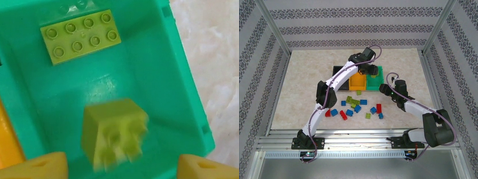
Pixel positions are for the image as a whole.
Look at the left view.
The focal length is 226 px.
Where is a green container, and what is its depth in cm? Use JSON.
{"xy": [176, 86], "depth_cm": 16.6}
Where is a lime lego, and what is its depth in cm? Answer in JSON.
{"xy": [114, 132], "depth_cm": 11.3}
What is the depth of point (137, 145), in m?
0.120
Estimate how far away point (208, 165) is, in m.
0.079
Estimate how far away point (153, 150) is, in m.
0.222
